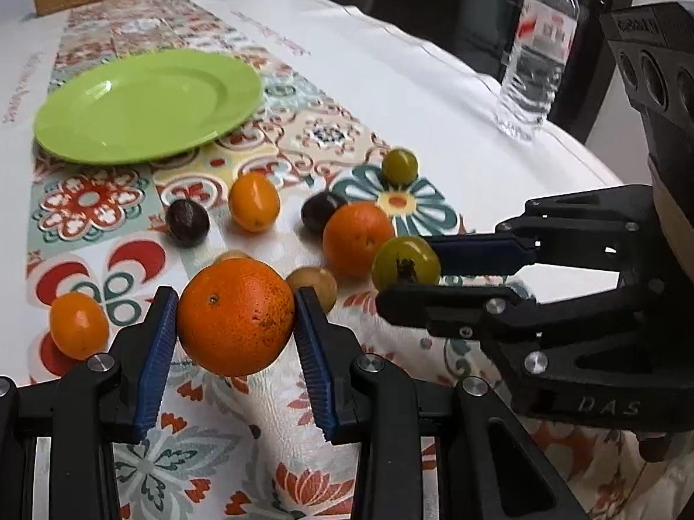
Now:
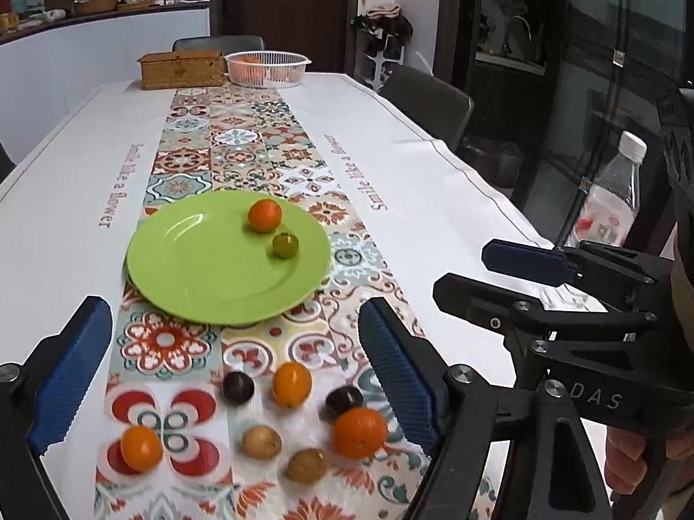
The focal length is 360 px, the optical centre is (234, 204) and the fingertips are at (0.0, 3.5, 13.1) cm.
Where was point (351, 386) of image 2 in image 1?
[328, 192]
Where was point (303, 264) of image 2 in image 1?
[233, 92]
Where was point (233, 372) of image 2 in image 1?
[178, 201]
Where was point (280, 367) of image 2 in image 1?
[234, 186]
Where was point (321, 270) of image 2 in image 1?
[254, 98]
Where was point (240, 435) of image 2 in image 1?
[205, 277]
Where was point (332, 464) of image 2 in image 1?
[340, 287]
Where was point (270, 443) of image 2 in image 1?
[247, 275]
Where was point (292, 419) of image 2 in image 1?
[267, 247]
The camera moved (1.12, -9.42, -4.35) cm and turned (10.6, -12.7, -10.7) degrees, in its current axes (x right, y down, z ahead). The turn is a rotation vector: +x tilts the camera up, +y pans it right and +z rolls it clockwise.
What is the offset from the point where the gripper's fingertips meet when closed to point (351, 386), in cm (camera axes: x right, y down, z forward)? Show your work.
Match in image 1: (328, 192)
Lens distortion: too large to triangulate
Depth by eye ~ 23.9 cm
Right of the camera ~ 8.9 cm
Down from the camera ~ 13.9 cm
From the fingertips = (right, down, depth) - fingertips = (8.9, 13.9, 23.9) - (0.0, 3.5, 13.1) = (8.9, 10.4, 10.8) cm
Between the fingers? no
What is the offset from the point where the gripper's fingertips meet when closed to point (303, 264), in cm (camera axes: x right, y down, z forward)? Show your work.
Match in image 1: (233, 92)
Lens distortion: small
With the camera's turn undone = (233, 92) rotated by (-10.6, 12.7, 10.7) degrees = (327, 169)
Disparity in y = 169 - 264 = -95 px
Pixels from centre = 169 - 204 = -35 px
Depth = (focal length * move down - pixels from centre * move ahead) / disparity = (360 * (-9.42) - (-35) * (-4.35)) / (-95) = (-3391.2 - 152.25) / (-95) = -3543.45 / (-95) = 37.3 cm
Right of the camera ~ 7.3 cm
Down from the camera ~ 6.3 cm
From the fingertips = (right, down, depth) - fingertips = (7.3, 6.3, 37.3) - (0.0, 3.5, 13.1) = (7.3, 2.8, 24.2) cm
Between the fingers? no
